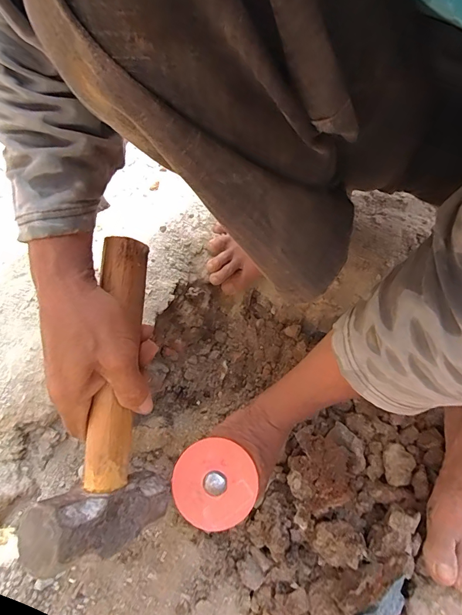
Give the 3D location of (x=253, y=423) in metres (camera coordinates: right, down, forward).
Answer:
(0.022, 0.113, 0.361)

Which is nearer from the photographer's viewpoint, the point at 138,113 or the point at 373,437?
the point at 138,113

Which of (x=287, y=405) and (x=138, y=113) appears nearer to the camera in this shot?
(x=138, y=113)

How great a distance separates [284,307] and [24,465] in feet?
1.201

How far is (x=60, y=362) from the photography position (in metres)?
0.254

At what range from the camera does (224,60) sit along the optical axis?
0.159 metres

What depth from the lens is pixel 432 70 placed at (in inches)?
10.83

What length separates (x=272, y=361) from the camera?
0.532m

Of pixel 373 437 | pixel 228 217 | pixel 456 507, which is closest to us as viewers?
pixel 228 217

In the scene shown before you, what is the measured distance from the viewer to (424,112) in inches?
11.80

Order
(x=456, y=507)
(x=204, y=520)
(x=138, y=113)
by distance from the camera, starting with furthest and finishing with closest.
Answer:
(x=456, y=507) → (x=204, y=520) → (x=138, y=113)

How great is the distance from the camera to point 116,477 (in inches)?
11.30

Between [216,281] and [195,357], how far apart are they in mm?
113

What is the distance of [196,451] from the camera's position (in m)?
0.354

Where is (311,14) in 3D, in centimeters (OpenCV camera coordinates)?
(3.2, -11.5, 14.6)

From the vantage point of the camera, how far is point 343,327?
0.297 m

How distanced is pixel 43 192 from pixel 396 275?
0.838ft

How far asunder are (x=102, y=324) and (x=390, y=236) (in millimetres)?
405

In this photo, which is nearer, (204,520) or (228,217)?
(228,217)

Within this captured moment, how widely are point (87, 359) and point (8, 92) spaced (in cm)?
17.9

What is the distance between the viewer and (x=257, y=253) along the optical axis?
0.842 ft

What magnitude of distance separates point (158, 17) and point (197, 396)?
460mm

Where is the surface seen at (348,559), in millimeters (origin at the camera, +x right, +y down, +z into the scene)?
(122, 262, 386)
